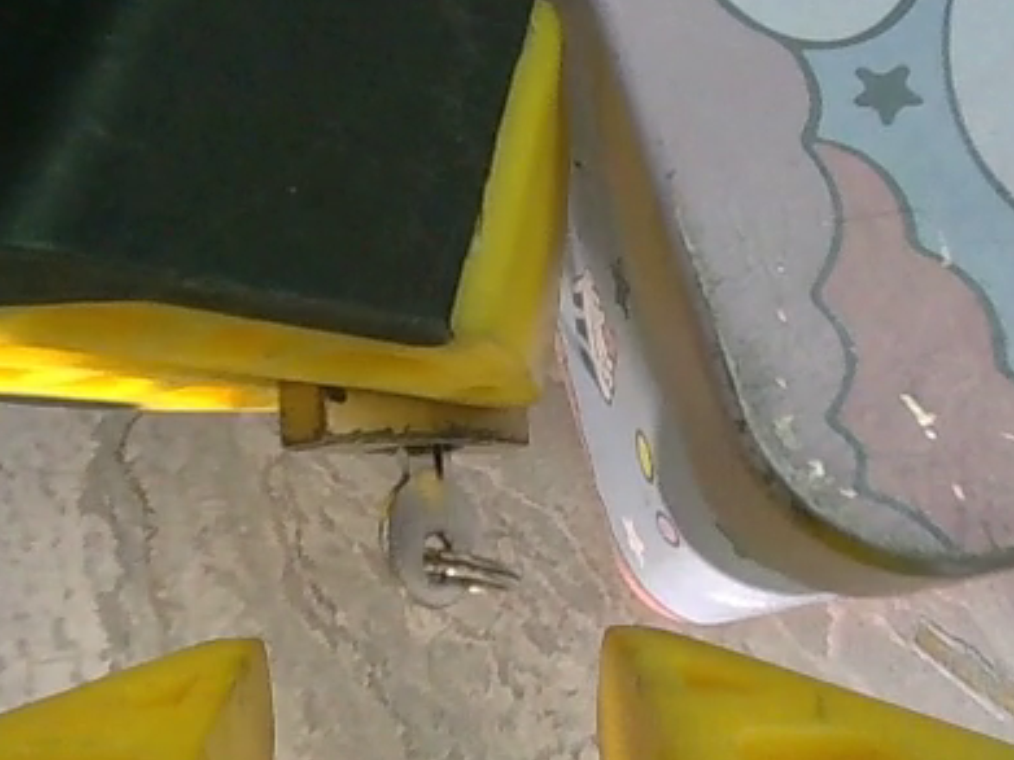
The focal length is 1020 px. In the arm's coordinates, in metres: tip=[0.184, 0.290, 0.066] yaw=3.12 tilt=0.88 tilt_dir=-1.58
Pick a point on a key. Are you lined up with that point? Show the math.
Key: pixel (436, 546)
Spot straight below the gripper: (444, 711)
Offset right in the picture ≈ 0.000 m
Offset up in the picture ≈ 0.022 m
Picture right, in the arm's axes = (cos(yaw), sin(yaw)) = (cos(3.12), sin(3.12)) = (-1.000, 0.022)
Picture up, in the arm's axes = (-sin(yaw), cos(yaw)) = (-0.022, -1.000)
Move = offset right · picture right + offset up · picture up = 0.000 · (-1.000, 0.022) + 0.022 · (-0.022, -1.000) = (0.000, -0.022) m
New position = tip + move = (0.184, 0.290) + (0.000, -0.022) = (0.184, 0.268) m
Distance to move = √(0.000² + (-0.022)²) = 0.022 m
Lined up (within 0.02 m)? 0.022 ≥ 0.02, so no
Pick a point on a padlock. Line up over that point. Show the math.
Padlock: pixel (403, 421)
Spot straight below the gripper: (444, 711)
Offset right in the picture ≈ -0.003 m
Offset up in the picture ≈ 0.027 m
Picture right, in the arm's axes = (cos(yaw), sin(yaw)) = (cos(3.12), sin(3.12)) = (-1.000, 0.022)
Picture up, in the arm's axes = (-sin(yaw), cos(yaw)) = (-0.022, -1.000)
Move = offset right · picture right + offset up · picture up = -0.003 · (-1.000, 0.022) + 0.027 · (-0.022, -1.000) = (0.002, -0.027) m
New position = tip + move = (0.184, 0.290) + (0.002, -0.027) = (0.186, 0.263) m
Distance to move = √(0.002² + (-0.027)²) = 0.027 m
Already lined up (within 0.02 m)? 0.027 ≥ 0.02, so no
